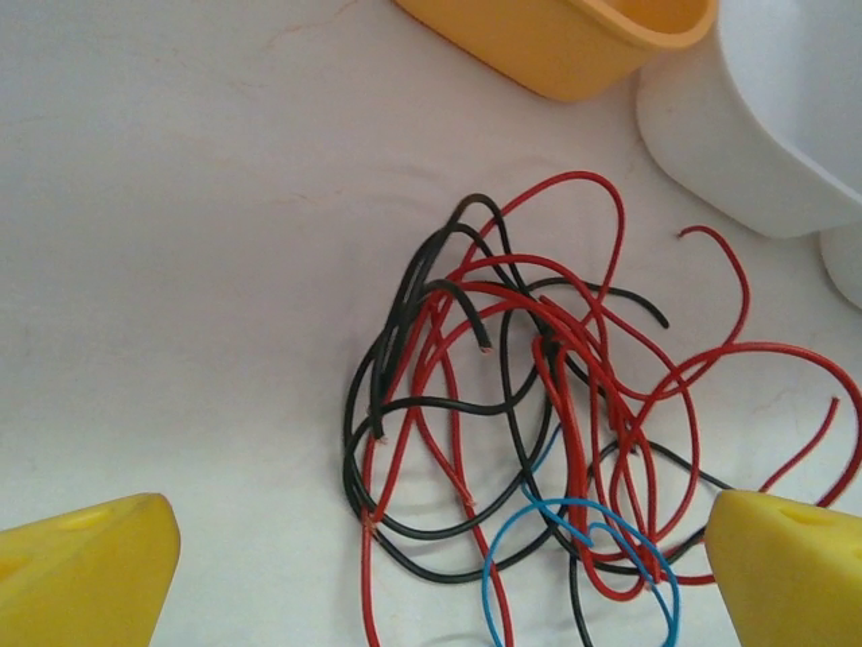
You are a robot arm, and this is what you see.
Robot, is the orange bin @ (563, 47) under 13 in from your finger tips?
Yes.

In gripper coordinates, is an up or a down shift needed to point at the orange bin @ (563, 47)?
Up.

